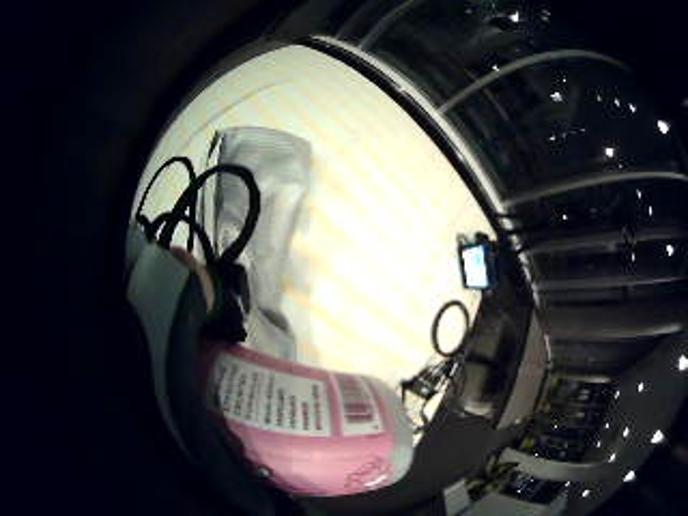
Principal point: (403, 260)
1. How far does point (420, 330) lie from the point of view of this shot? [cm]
approx. 38.7 cm
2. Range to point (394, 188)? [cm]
approx. 37.7 cm
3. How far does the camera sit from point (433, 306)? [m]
approx. 0.413 m
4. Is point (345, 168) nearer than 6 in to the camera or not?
no
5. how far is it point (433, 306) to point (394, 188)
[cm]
approx. 29.2 cm
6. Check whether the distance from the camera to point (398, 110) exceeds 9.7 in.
yes
